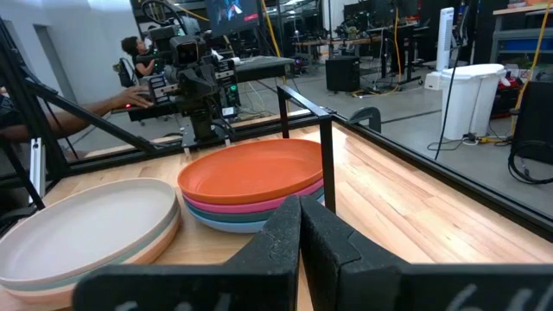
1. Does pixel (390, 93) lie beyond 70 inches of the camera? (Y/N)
Y
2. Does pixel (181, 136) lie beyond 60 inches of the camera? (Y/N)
N
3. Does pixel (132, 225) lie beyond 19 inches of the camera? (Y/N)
N
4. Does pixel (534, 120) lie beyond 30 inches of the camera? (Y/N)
Y
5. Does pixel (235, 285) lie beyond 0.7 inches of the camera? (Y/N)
Y
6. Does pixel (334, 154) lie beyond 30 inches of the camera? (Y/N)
N
